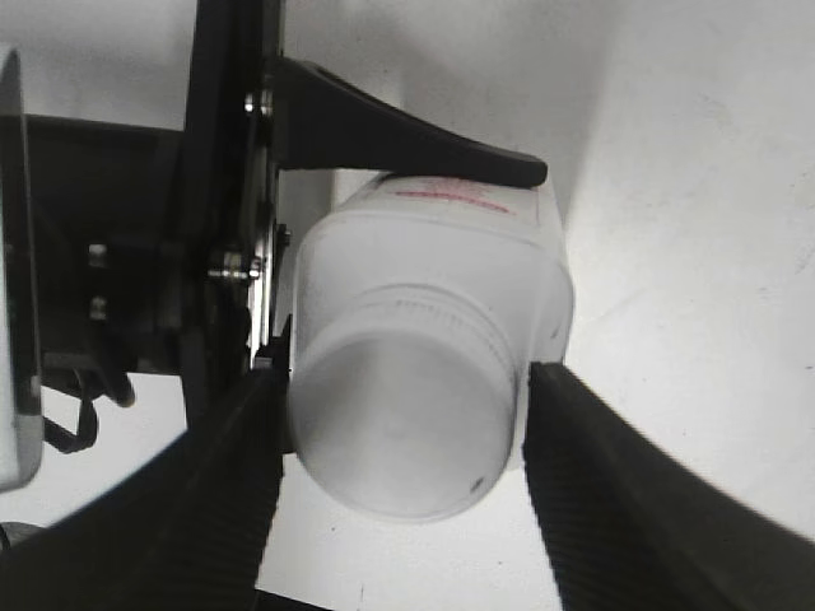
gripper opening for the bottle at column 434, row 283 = 58 mm
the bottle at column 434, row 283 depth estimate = 122 mm
